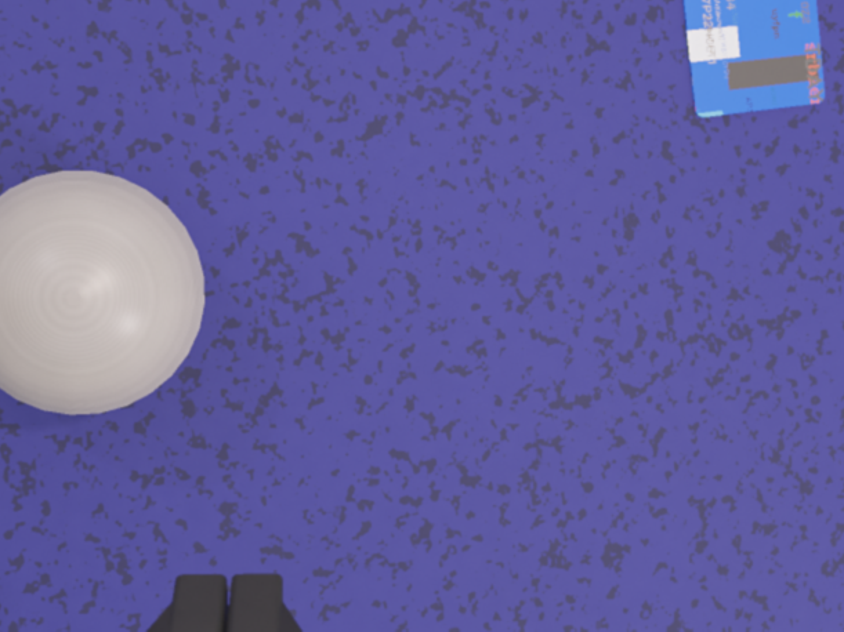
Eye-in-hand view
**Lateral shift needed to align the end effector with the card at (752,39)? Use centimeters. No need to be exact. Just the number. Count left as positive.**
-18

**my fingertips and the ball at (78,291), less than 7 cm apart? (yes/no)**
No

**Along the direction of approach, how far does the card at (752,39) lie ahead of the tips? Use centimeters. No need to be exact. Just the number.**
23

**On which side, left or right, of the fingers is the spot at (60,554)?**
left

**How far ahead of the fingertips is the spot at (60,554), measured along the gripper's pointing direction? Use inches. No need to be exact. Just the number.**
5

